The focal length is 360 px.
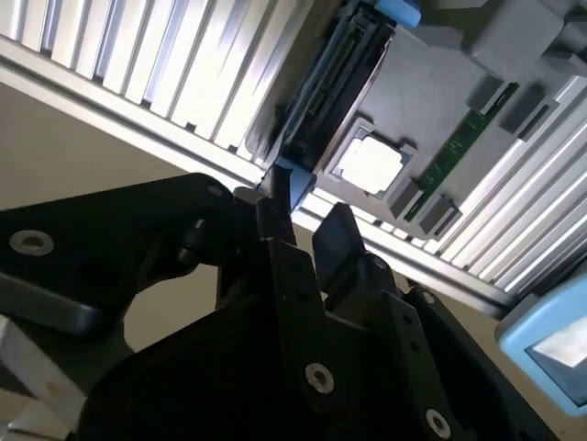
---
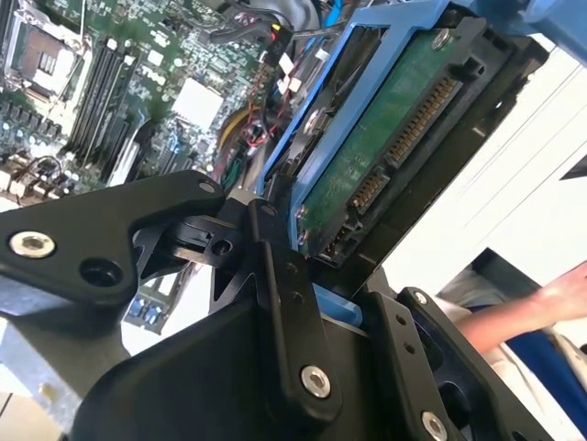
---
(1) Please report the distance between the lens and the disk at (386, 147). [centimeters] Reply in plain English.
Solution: Measured from the camera, the disk at (386, 147) is 9.9 cm away.
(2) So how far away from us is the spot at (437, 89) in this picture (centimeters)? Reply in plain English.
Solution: The spot at (437, 89) appears at a camera distance of 9.1 cm.
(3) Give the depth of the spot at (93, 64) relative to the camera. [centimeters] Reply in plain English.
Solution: The camera is separated from the spot at (93, 64) by 40.4 cm.
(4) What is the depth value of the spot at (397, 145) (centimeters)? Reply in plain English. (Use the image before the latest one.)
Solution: Along the camera's viewing axis, the spot at (397, 145) is 31.2 cm out.
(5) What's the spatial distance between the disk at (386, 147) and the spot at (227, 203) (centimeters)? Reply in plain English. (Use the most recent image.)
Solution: The real-world distance between the disk at (386, 147) and the spot at (227, 203) is approximately 5.3 cm.
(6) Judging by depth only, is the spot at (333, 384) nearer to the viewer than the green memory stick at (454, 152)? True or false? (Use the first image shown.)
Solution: True
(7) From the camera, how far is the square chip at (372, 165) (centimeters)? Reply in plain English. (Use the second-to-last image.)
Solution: From where the picture was taken, the square chip at (372, 165) is about 31.5 cm away.
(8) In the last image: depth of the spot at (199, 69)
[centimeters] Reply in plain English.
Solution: As far as I can tell, the spot at (199, 69) is 41.2 cm from the camera.
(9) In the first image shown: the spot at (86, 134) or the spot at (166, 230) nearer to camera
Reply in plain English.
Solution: Of the two, the spot at (86, 134) and the spot at (166, 230), the one nearest the camera is the spot at (166, 230).
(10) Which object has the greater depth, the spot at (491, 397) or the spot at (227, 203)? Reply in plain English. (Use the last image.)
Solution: Comparing how far the spot at (491, 397) and the spot at (227, 203) are from the camera, the farther is the spot at (227, 203).
